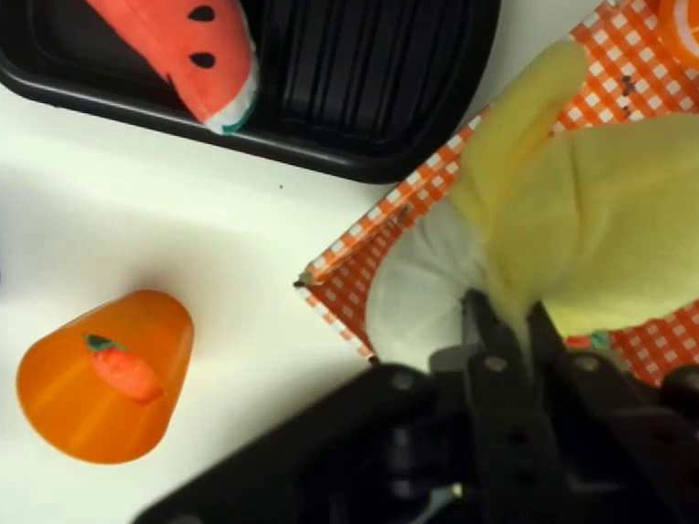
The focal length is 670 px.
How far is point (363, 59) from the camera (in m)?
0.345
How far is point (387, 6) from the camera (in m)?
0.332
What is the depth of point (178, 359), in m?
0.366
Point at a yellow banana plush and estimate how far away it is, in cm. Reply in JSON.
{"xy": [610, 214], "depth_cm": 16.3}
